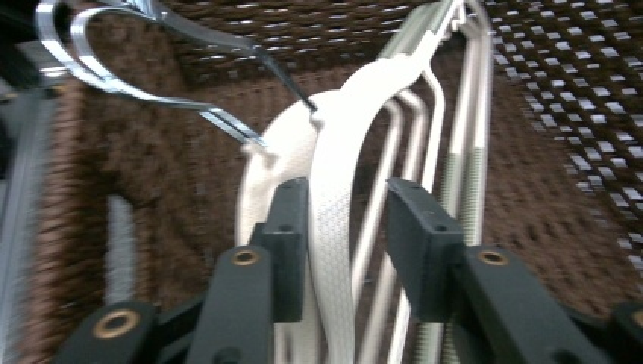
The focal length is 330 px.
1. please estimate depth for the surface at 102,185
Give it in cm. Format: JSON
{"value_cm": 10.5}
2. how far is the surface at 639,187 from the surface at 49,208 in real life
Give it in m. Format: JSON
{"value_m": 0.281}
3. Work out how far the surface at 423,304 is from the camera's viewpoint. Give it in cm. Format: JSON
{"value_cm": 7.9}
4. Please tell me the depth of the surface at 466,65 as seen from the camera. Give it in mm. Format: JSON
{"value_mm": 264}
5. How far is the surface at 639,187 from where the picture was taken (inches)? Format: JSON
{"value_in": 7.6}
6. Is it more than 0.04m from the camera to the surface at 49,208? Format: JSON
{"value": true}
